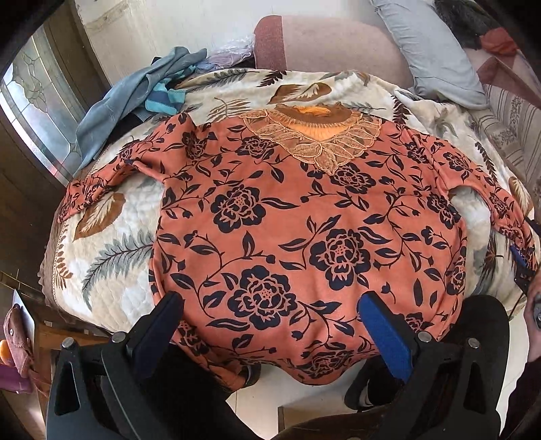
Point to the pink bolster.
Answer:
(324, 44)

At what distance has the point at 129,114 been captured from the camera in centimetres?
41.9

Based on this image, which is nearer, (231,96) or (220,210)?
(220,210)

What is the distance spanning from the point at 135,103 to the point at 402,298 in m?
0.69

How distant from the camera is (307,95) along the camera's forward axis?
428 mm

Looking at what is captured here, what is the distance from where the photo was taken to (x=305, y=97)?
422mm

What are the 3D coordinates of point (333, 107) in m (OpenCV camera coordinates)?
(0.134, -0.266, 0.368)

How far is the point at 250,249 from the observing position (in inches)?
9.48

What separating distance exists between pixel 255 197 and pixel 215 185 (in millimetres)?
64

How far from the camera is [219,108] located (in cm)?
42.1

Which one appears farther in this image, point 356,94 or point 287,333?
point 356,94

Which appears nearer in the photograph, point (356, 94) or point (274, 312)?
point (274, 312)

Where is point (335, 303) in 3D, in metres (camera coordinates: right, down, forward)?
(0.071, 0.077, 0.209)

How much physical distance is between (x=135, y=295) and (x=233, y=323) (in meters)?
0.15

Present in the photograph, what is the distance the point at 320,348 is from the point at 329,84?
0.57 m

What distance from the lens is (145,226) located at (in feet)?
0.91

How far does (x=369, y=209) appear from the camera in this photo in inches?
9.75

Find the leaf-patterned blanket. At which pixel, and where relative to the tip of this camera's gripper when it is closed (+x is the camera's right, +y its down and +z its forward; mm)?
[108, 277], offset (-253, 35, 118)

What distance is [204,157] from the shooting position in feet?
1.07
